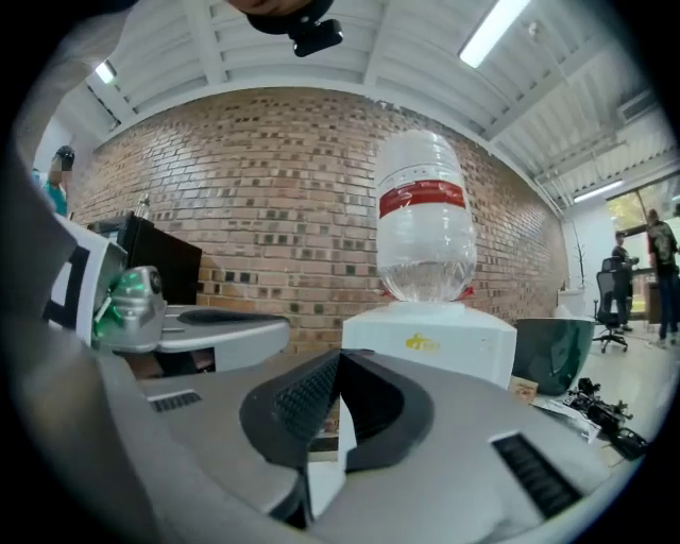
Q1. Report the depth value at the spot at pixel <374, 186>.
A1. Roughly 0.818 meters from the viewpoint.

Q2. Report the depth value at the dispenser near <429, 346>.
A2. Roughly 0.213 meters from the viewpoint.

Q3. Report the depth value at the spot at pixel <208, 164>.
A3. Roughly 0.670 meters from the viewpoint.

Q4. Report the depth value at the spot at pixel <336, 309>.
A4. Roughly 0.701 meters from the viewpoint.

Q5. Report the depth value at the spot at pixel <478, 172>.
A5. Roughly 1.057 meters from the viewpoint.

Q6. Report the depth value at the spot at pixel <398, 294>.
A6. Roughly 0.346 meters from the viewpoint.

